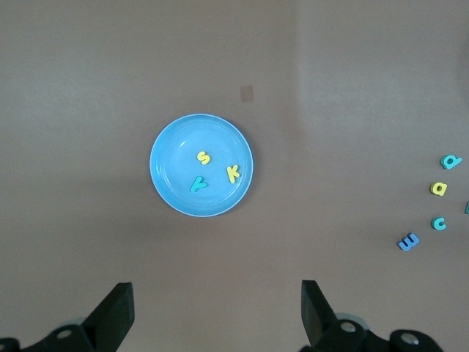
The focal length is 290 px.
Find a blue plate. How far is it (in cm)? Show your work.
Pixel: (198, 152)
Opposite edges: (178, 119), (224, 211)
Apparent size = sqrt((224 - 178)^2 + (211 - 119)^2) = 103 px
True size ≈ 19.7 cm
Depth = focal length * true size / apparent size = 290 * 19.7 / 103 = 55.5 cm
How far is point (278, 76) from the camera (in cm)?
53.5
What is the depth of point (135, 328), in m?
0.62
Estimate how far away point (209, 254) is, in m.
0.59
